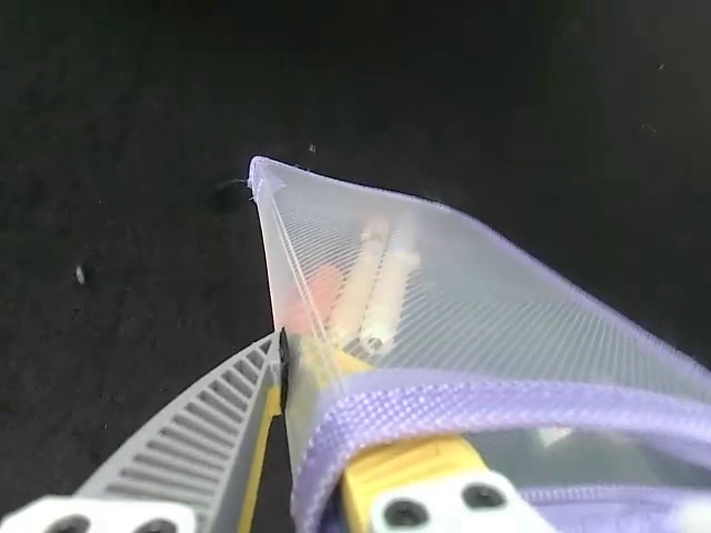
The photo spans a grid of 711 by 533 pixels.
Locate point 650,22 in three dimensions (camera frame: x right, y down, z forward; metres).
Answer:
(0.210, -0.162, 0.344)

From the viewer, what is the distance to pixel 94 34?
276 millimetres

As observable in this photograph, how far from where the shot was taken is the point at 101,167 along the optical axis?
10.67 inches

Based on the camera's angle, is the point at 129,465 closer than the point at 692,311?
Yes

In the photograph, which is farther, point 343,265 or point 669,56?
point 669,56

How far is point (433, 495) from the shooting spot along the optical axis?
7.3 centimetres

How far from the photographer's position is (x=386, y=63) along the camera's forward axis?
306 millimetres

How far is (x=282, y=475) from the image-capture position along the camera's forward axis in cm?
27.5

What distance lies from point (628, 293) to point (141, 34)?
33.1cm

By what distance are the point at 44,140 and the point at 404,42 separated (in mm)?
211

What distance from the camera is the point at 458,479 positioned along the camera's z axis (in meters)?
0.076

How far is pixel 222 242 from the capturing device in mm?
279

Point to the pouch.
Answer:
(467, 301)

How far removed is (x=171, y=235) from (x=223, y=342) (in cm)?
6.4

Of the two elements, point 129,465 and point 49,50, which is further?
point 49,50

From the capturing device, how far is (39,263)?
26.2 centimetres

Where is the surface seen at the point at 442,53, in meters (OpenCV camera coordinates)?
(0.062, -0.127, 0.313)

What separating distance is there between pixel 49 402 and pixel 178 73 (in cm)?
18.7
